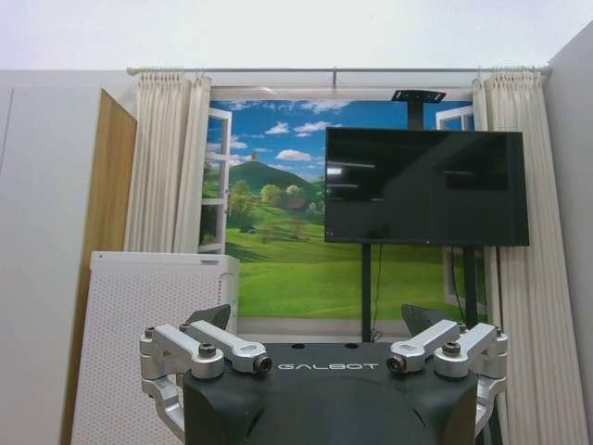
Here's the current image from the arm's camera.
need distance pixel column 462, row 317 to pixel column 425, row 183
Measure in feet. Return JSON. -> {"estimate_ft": 2.2}
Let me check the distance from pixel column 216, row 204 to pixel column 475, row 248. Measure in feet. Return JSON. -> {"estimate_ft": 4.6}
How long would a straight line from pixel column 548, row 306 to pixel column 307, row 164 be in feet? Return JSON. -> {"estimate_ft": 4.5}
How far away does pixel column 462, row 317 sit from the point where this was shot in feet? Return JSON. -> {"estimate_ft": 5.8}
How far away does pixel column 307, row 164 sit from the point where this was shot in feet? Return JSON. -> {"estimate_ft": 6.6}
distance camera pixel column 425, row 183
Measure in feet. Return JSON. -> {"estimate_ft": 5.6}
